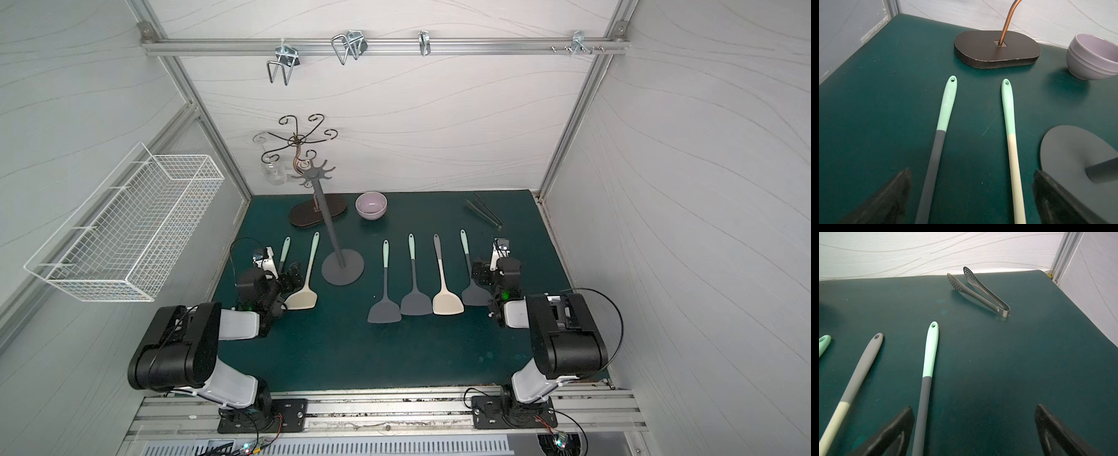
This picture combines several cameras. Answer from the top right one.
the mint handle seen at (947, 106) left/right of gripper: left
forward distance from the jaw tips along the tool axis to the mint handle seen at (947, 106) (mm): 105
